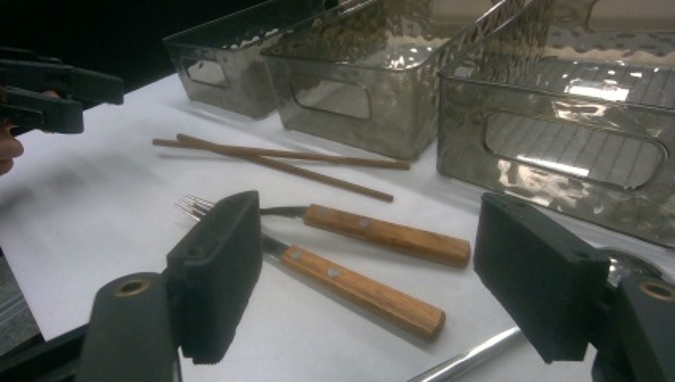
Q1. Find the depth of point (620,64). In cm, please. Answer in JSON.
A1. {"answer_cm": 35.4}

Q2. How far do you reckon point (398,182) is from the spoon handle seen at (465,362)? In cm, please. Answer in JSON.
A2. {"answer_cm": 13.7}

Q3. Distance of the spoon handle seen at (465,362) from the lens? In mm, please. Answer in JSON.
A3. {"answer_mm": 154}

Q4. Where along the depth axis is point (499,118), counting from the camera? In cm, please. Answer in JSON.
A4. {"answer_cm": 21.1}

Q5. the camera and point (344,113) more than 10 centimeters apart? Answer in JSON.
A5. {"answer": true}

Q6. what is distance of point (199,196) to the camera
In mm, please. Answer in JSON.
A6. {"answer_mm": 284}

